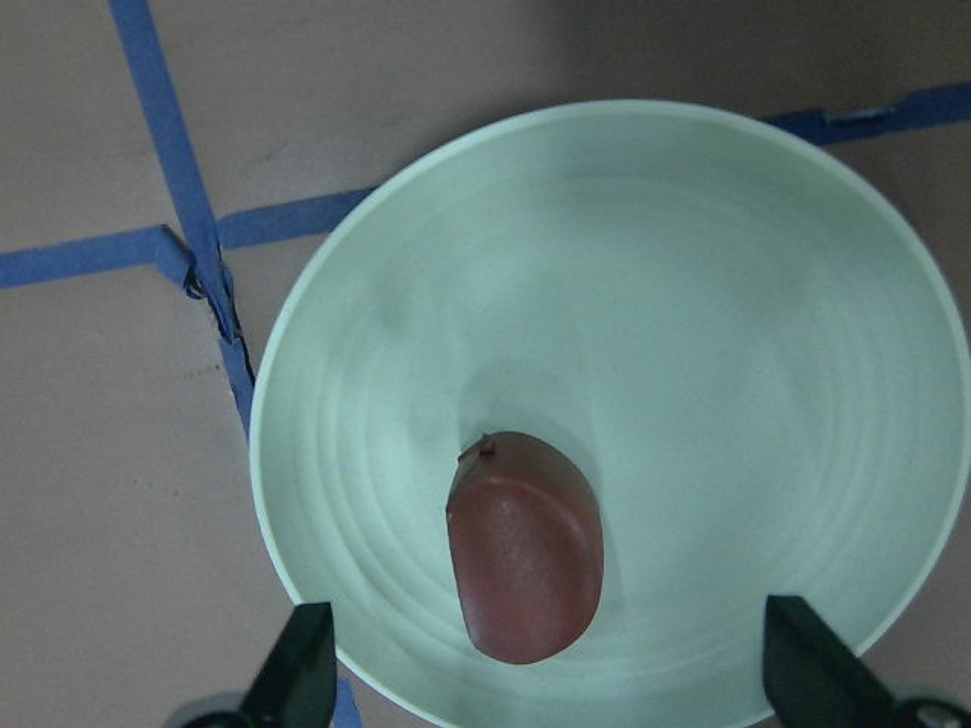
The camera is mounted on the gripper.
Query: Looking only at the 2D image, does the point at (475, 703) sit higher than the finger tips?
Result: No.
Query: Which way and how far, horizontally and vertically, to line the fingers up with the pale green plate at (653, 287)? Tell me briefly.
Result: You'd go 0.033 m right and 0.075 m up.
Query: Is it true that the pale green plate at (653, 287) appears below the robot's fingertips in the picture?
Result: No.
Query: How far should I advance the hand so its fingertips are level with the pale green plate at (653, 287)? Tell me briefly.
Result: Close to 0.048 m.
